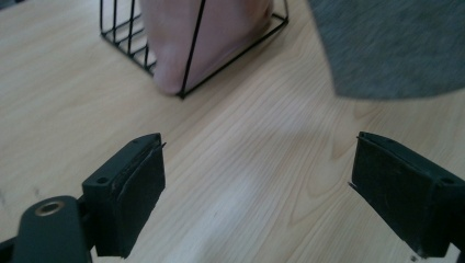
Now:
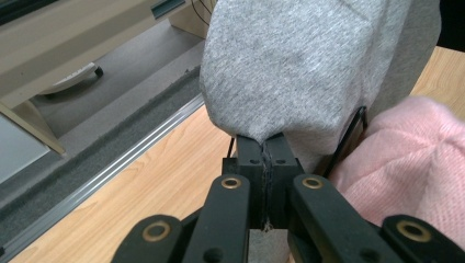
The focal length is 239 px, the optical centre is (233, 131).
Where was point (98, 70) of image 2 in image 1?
out of view
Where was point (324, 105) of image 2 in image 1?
out of view
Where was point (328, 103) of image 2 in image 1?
out of view
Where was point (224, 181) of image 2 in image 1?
on the gripper
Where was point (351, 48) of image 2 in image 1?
out of view
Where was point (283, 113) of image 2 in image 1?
out of view
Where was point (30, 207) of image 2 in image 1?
out of view
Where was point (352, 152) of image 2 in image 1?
out of view
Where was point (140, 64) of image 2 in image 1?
out of view
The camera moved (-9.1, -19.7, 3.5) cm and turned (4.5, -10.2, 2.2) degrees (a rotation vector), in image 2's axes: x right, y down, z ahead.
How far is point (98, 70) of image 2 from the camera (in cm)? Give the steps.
In image 1: out of view, so can't triangulate
Estimated depth ~ 158.2 cm
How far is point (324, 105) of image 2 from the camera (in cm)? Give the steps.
In image 1: out of view, so can't triangulate
Estimated depth ~ 9.8 cm
